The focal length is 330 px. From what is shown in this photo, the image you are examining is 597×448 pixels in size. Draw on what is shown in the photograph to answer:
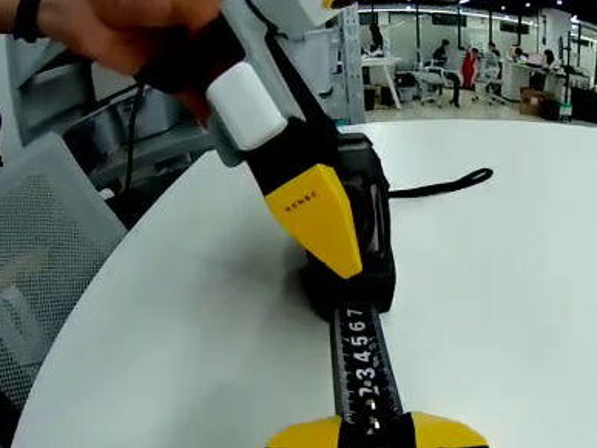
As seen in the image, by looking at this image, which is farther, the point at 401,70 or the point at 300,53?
the point at 401,70

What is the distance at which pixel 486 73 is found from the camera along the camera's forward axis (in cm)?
430.4

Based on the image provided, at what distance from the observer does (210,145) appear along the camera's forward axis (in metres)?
1.039

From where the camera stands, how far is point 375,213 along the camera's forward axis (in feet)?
0.515

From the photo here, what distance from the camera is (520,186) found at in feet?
0.877

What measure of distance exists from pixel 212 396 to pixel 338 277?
0.090m

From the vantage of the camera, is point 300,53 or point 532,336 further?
point 300,53

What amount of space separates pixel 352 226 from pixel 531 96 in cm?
500.3

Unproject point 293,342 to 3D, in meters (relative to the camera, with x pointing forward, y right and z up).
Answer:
(0.165, -0.004, -0.062)

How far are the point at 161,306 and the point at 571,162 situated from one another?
474mm

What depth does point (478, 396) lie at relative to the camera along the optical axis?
0.111 meters

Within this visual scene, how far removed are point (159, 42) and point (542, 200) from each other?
319 mm

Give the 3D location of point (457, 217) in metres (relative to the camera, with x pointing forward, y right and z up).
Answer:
(0.238, 0.125, 0.008)

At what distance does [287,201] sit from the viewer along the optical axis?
143mm

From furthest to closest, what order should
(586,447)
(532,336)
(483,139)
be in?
(483,139)
(532,336)
(586,447)

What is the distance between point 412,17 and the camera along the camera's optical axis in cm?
498.9

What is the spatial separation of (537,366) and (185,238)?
11.38 inches

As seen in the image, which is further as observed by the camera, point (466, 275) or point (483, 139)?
point (483, 139)

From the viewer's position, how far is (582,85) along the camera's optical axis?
318.2 centimetres

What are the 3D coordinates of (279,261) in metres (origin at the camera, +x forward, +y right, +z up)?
(0.232, -0.013, -0.026)

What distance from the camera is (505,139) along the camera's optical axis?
39.6 cm

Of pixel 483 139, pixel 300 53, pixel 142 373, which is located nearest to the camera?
pixel 142 373

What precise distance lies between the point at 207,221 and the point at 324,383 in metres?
0.217
